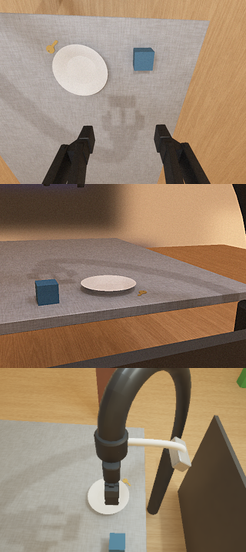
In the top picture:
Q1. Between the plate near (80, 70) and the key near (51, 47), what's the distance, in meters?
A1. about 0.100 meters

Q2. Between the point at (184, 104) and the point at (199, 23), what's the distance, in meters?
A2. about 1.088 meters

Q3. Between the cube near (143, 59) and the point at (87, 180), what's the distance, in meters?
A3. about 0.783 meters

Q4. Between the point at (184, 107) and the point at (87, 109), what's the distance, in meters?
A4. about 1.134 meters

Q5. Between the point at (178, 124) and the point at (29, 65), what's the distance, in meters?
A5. about 1.457 meters

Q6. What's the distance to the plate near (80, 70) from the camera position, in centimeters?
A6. about 41.9 centimeters

